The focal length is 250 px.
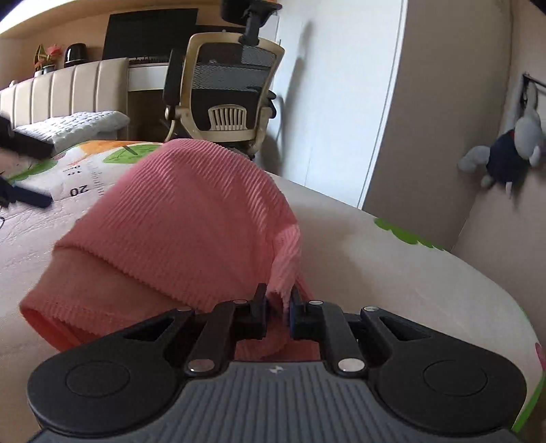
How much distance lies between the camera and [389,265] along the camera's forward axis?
0.759 feet

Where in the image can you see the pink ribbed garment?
(191,211)

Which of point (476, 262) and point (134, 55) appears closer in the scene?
point (476, 262)

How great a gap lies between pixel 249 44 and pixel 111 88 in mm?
888

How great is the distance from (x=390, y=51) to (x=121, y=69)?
1.415 m

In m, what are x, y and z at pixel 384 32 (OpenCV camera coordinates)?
(0.276, -0.517, 0.464)

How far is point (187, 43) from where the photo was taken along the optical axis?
138.2 cm

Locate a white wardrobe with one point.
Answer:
(341, 102)

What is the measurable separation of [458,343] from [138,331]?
10.1 centimetres

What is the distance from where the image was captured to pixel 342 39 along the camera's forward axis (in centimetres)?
65.0

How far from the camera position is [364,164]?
63.9 centimetres

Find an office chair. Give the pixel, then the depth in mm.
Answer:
[228, 91], 1023 mm

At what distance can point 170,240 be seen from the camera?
12.6 cm

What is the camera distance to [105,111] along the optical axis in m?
1.109

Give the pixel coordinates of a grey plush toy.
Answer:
[504,153]

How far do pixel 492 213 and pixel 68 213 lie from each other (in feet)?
3.676

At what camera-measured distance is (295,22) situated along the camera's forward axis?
3.341 ft

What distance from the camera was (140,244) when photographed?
0.115 m

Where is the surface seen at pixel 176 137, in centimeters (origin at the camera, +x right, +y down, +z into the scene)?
(-45.3, -42.9, 103.2)

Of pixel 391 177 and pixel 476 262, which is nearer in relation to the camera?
pixel 391 177

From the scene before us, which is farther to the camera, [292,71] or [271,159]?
[271,159]
